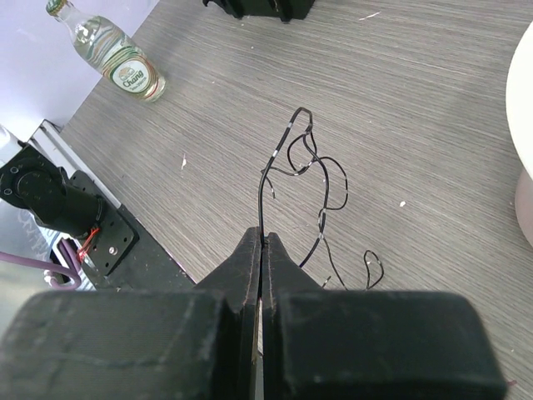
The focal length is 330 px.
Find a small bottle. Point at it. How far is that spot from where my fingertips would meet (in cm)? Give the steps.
Where the fingertips would meet: pixel (261, 239), depth ≈ 14.9 cm
Small bottle: pixel (101, 42), depth ≈ 41.9 cm
Ahead = object depth - fingertip depth = 41.9 - 14.9 = 27.0 cm
Right of the fingertips ≈ -21.3 cm
Down from the fingertips ≈ -22.2 cm
Total distance = sqrt(ahead^2 + right^2 + down^2) = sqrt(27.0^2 + (-21.3)^2 + (-22.2)^2) = 40.9 cm
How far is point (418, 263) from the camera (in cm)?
27.4
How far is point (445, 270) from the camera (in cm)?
26.4
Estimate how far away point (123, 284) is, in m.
0.404
